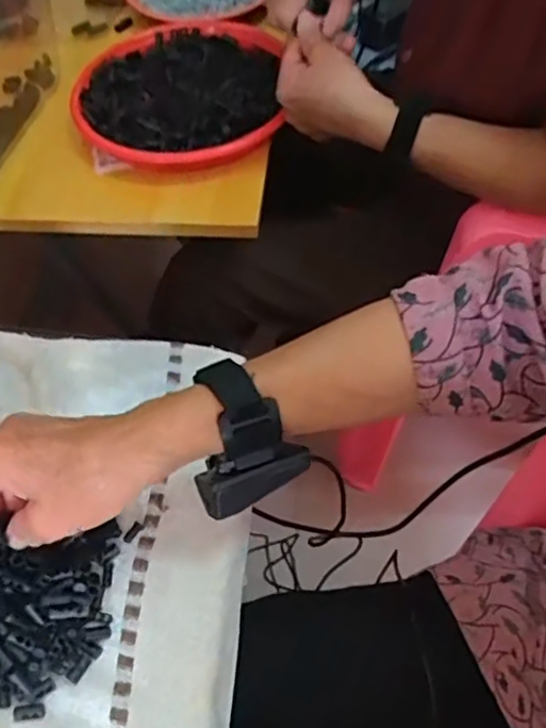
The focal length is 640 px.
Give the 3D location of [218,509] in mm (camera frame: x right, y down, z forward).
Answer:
(-34, 91, 383)

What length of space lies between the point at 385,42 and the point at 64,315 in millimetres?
699

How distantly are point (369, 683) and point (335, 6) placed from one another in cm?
62.0

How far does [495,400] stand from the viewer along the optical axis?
1.247 ft

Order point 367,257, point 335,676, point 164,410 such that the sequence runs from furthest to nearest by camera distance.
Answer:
point 367,257 > point 335,676 > point 164,410

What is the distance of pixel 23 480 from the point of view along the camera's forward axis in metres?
0.334

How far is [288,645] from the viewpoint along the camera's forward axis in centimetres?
48.4

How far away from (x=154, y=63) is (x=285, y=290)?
282 mm

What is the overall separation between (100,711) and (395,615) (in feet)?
0.811

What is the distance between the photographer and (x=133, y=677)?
372 millimetres

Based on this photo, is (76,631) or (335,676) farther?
(335,676)

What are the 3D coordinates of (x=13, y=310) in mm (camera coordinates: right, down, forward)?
(-377, -71, 928)

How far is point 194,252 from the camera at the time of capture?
694mm

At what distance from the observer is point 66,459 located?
32.9 cm

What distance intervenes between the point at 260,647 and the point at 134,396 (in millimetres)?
227

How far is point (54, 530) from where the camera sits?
343 millimetres

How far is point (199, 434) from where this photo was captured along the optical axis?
1.135ft

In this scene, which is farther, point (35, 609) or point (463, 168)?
point (463, 168)

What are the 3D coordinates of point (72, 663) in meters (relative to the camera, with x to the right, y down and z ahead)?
(-0.128, 0.191, 0.370)

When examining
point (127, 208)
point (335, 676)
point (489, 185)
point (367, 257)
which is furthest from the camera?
point (367, 257)

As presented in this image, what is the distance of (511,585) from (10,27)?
2.795 feet

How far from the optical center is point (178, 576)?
42.1 centimetres

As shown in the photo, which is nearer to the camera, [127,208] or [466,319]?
[466,319]
